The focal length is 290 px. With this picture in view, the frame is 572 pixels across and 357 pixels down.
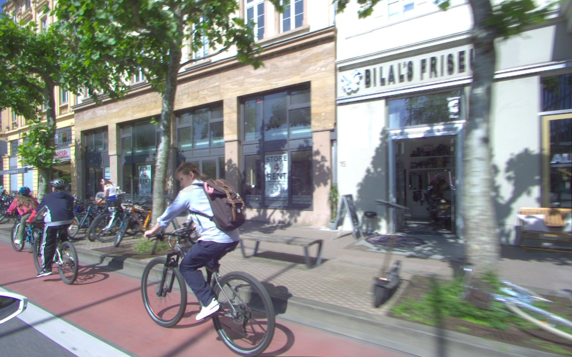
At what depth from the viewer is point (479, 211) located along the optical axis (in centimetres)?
347

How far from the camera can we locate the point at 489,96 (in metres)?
3.36

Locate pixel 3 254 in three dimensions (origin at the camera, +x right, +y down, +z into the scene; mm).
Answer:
(-6321, 1522, 6526)

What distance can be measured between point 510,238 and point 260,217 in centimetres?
696

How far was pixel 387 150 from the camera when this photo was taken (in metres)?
8.38

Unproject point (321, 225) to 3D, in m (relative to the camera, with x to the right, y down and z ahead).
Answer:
(1.12, 1.30, 9.43)

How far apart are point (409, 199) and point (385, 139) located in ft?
17.1

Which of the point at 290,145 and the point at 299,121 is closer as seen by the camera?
the point at 290,145

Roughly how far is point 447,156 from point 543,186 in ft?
16.0

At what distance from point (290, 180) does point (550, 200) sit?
687 cm

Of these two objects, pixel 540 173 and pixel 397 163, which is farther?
pixel 397 163

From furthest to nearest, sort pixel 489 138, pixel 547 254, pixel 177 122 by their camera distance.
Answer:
pixel 177 122 → pixel 547 254 → pixel 489 138

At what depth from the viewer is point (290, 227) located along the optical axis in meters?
9.68

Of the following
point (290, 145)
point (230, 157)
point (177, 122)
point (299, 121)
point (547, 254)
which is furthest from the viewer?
point (299, 121)

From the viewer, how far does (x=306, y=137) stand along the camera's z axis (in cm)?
993

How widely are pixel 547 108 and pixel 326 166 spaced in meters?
5.48

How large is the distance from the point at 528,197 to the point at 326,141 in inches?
207

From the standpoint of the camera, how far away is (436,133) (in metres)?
7.75

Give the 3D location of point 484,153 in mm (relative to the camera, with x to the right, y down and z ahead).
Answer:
(2317, -342, 3421)

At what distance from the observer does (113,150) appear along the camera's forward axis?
51.8 ft

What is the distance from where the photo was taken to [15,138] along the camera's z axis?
24.2 m

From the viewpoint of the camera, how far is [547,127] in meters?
6.63
